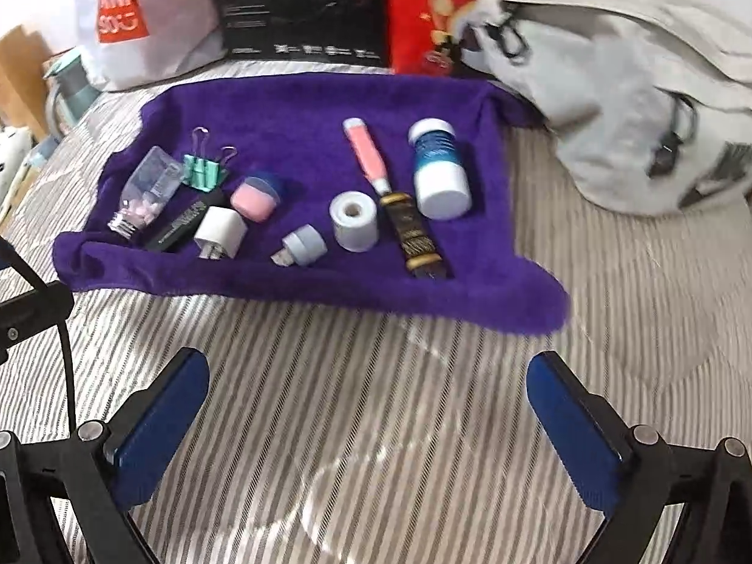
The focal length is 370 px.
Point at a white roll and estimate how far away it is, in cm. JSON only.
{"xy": [355, 211], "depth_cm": 25.2}
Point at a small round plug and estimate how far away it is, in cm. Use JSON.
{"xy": [306, 246], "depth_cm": 24.6}
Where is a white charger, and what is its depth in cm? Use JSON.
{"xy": [221, 231], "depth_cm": 24.6}
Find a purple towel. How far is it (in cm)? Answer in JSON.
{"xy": [301, 105], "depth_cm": 33.9}
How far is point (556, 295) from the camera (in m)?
0.220
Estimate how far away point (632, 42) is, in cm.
16.6
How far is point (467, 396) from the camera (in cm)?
20.9
